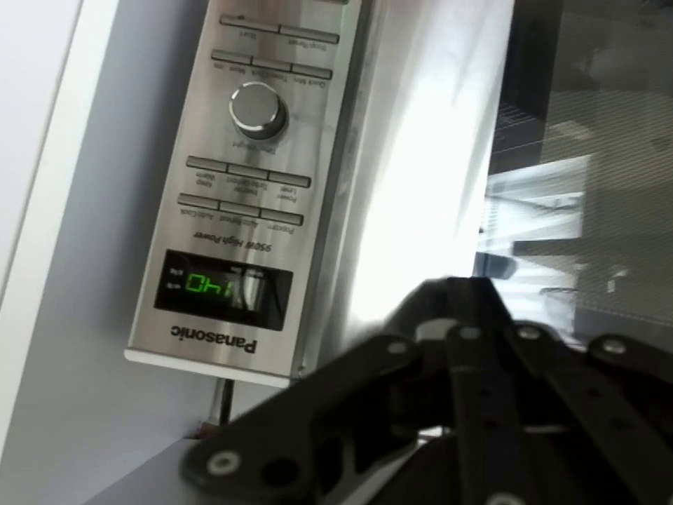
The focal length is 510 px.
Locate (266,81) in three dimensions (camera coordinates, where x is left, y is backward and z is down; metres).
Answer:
(0.038, -0.285, -0.094)

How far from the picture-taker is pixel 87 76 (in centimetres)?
27.9

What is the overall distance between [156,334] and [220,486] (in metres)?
0.204

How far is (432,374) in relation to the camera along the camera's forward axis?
119 millimetres

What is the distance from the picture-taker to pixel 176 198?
280 mm

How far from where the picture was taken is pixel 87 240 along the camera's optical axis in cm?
29.3

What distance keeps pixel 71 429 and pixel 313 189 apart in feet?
0.661

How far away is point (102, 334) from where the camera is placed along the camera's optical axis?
326 millimetres

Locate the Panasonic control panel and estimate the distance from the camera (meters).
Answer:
(228, 176), 0.279 meters

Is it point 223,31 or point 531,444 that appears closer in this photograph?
point 531,444

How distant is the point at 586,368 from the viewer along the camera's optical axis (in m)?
0.102

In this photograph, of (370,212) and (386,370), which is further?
(370,212)

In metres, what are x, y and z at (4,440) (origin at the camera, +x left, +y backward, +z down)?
(0.160, -0.261, 0.091)

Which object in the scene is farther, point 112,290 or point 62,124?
point 112,290

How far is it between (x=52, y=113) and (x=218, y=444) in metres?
0.251

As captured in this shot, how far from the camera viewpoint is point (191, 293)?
0.274 meters

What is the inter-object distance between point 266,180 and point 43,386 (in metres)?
0.159

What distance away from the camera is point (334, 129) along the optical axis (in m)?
0.279
